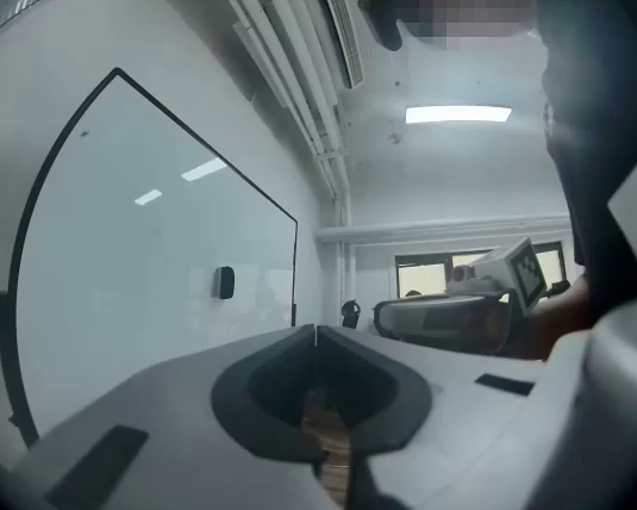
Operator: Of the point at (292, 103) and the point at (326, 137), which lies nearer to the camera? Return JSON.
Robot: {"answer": "point at (292, 103)"}
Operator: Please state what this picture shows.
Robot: The picture shows an indoor room seen from behind a grey and black gripper, with a whiteboard on the left and a person partly visible on the right.
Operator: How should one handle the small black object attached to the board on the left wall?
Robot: One should grip it gently by its sides and pull it straight away from the board.
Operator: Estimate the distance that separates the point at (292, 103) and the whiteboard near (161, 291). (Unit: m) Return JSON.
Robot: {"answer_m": 1.79}
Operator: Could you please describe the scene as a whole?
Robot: The scene is a white-walled room with pipes running along the upper wall, a lit rectangular ceiling light and windows at the far end. A large black-framed board hangs on the left wall, while a person in dark clothing stands at the right near a device bearing a black-and-white patterned marker. The jaws of a gripper fill the lower part of the view.
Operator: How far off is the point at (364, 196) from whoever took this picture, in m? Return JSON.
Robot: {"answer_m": 3.02}
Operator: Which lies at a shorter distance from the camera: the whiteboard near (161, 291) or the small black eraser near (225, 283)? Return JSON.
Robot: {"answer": "whiteboard"}
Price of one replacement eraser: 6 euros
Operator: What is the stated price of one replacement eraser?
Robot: 6 euros
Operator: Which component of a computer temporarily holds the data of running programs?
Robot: Random-access memory (RAM)
